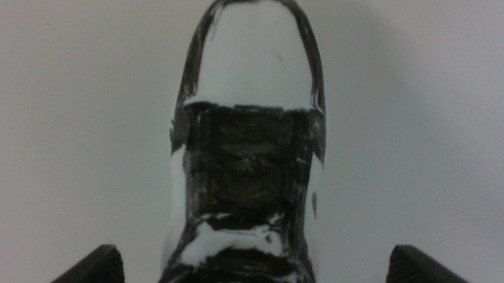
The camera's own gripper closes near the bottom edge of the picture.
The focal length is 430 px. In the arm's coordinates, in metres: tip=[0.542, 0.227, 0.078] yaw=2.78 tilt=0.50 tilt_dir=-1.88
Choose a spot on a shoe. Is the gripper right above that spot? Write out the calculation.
Shoe: pixel (249, 170)
Going straight down, the gripper lands at: (258, 274)
Offset right in the picture: about -0.002 m
Offset up in the picture: about 0.028 m
Picture right, in the arm's axes = (cos(yaw), sin(yaw)) = (cos(2.78), sin(2.78)) = (-0.935, 0.354)
Picture up, in the arm's axes = (-sin(yaw), cos(yaw)) = (-0.354, -0.935)
Move = offset right * picture right + offset up * picture up = -0.002 * (-0.935, 0.354) + 0.028 * (-0.354, -0.935) = (-0.008, -0.027) m
Goal = tip + move = (0.542, 0.227) + (-0.008, -0.027) = (0.534, 0.200) m
Length of the move = sqrt((-0.008)^2 + (-0.027)^2) = 0.028 m
Lined up (within 0.02 m)? 0.028 >= 0.02, so no
